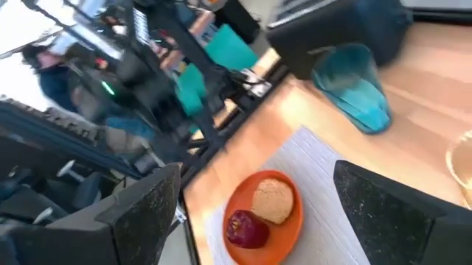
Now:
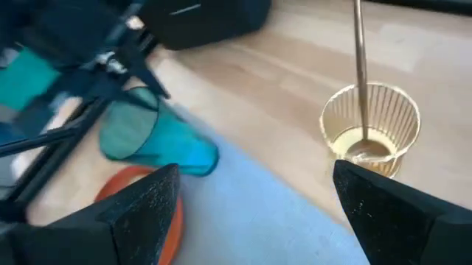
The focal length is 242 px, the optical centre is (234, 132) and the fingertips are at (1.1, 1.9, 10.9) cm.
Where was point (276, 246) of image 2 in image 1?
out of view
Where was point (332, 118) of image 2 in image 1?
[465, 157]
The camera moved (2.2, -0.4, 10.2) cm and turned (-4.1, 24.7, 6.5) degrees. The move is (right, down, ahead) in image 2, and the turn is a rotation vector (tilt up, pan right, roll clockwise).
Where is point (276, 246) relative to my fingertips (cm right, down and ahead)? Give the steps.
Same point in image 1: out of view, so can't triangulate
Depth ≈ 30.2 cm
Right of the camera = (x − centre x) × depth / focal length = (276 − 234) × 30.2 / 242 = 5.2 cm
Down from the camera = (y − centre y) × depth / focal length = (246 − 132) × 30.2 / 242 = 14.2 cm
From the fingertips = (right, down, depth) − fingertips = (5.2, 14.2, 30.2) − (1.1, 1.9, 10.9) = (4.1, 12.3, 19.3) cm
If I closed now, would that point be between the fingertips? no
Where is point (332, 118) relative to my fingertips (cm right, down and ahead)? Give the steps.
Same point in image 1: (465, 157)
Lens distortion: small, but the parallax is too slight for a reliable depth
Depth ≈ 25.8 cm
Right of the camera ≈ 10.6 cm
Down from the camera ≈ -1.6 cm
From the fingertips = (right, down, depth) − fingertips = (10.6, -1.6, 25.8) − (1.1, 1.9, 10.9) = (9.5, -3.5, 14.9) cm
If I closed now, would that point be between the fingertips? no
